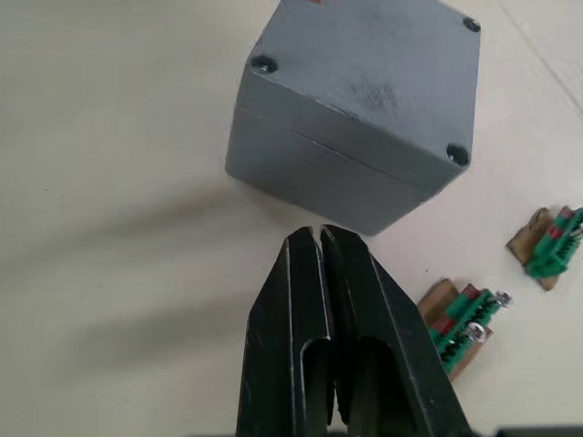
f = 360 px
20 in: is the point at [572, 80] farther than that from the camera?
no
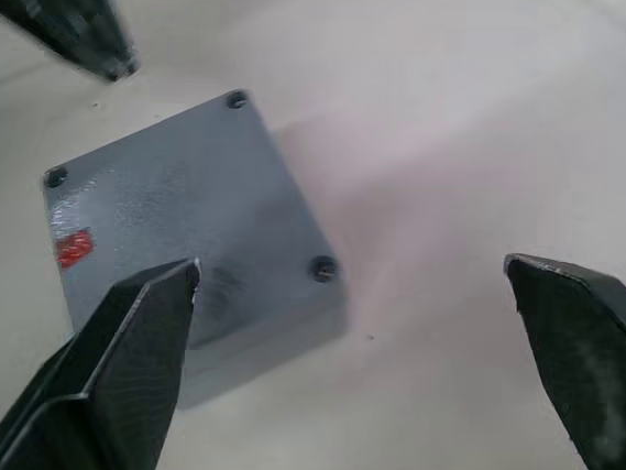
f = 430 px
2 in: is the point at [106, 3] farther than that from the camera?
yes
